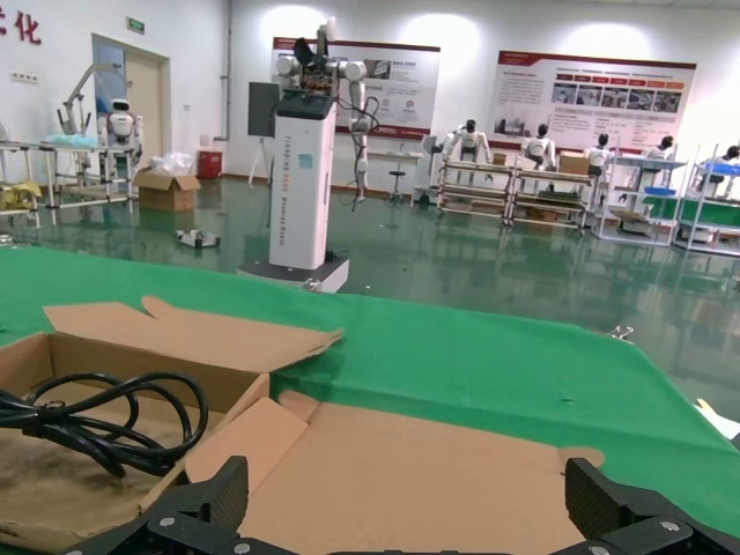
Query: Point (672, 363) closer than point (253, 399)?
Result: no
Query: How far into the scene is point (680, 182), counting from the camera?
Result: I'd estimate 19.5 ft.
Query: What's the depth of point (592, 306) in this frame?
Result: 11.2 ft or so.
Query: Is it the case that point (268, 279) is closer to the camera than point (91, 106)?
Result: yes
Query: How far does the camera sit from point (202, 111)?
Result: It's 22.3 ft away.
